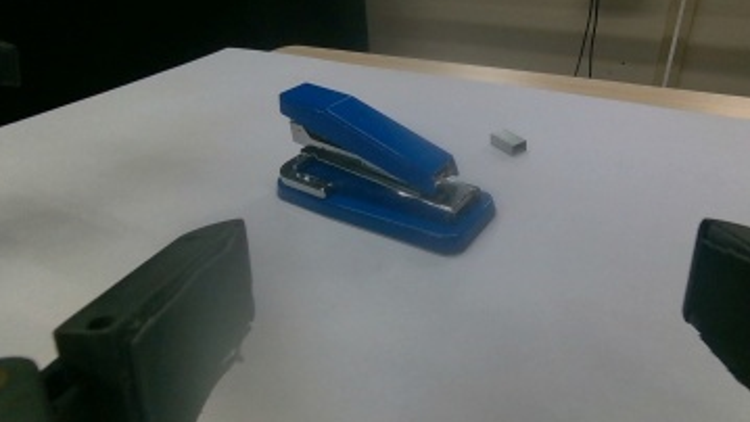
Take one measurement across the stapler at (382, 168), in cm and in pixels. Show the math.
True span ≈ 5.9 cm
Edge pixels: (363, 227), (397, 124)
Apparent span = sqrt((397 - 363)^2 + (227 - 124)^2) = 108 px
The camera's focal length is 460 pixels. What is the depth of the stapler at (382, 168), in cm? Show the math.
Depth = focal length * true span / apparent span = 460 * 5.9 / 108 = 25.1 cm
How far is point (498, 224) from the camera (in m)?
0.245
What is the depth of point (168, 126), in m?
0.395
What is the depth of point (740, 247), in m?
0.077
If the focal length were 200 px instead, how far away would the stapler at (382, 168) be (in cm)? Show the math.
Depth = focal length * true span / apparent span = 200 * 5.9 / 108 = 10.9 cm
